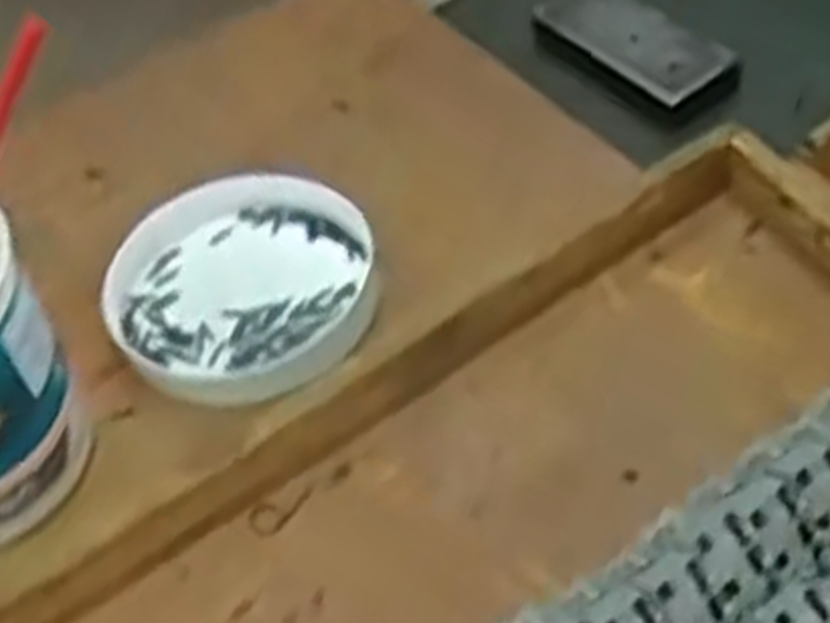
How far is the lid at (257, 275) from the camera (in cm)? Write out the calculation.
Opposite edges: (102, 289), (380, 289)
Actual size ≈ 13.2 cm
Size in pixels = 380 - 102 = 278 px
Focal length ≈ 1400 px
Distance from the camera = focal length · actual size / size in pixels = 1400 · 13.2 / 278 = 66.5 cm
